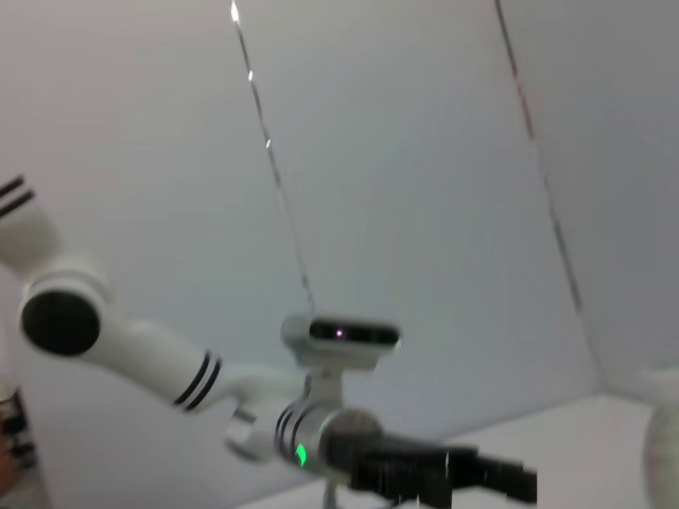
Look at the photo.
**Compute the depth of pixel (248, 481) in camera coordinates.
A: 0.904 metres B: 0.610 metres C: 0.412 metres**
A

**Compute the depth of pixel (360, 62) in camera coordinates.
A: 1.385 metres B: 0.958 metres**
B

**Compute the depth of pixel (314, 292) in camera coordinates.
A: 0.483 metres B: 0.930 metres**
B

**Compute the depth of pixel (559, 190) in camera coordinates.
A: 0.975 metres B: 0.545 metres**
A

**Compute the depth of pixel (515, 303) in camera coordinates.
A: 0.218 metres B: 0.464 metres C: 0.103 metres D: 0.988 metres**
D

